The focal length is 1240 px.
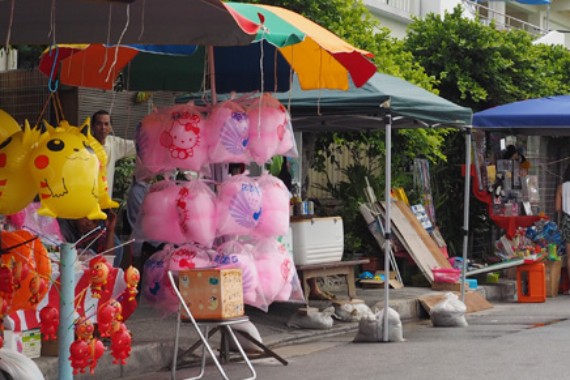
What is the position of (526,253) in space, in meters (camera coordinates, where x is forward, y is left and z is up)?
(17.62, -3.42, -0.90)

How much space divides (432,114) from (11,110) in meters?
4.79

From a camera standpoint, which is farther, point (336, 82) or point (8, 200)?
point (336, 82)

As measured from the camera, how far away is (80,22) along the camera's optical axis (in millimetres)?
9097

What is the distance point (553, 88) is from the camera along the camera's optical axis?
21.0m

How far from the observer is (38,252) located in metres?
8.49

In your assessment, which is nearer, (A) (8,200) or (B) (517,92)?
(A) (8,200)

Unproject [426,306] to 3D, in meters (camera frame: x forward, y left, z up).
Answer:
(14.60, -1.66, -1.36)

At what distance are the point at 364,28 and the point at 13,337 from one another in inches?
323

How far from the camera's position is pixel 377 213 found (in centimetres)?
1637

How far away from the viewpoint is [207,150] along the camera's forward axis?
33.4 ft

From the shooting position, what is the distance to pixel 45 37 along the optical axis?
976 centimetres

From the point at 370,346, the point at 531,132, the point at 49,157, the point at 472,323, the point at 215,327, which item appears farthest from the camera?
the point at 531,132

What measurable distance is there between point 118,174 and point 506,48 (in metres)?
8.45

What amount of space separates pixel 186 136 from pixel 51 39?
146 cm

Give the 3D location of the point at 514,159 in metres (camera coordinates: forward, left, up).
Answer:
(18.72, -3.47, 0.46)

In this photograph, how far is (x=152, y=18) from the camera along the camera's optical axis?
28.7ft

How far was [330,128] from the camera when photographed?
14.8m

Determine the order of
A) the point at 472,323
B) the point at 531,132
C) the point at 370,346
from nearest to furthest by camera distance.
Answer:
1. the point at 370,346
2. the point at 472,323
3. the point at 531,132

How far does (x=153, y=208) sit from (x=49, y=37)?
161cm

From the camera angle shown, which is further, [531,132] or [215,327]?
[531,132]

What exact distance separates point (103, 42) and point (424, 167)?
986 cm

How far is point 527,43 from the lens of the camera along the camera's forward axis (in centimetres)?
2037
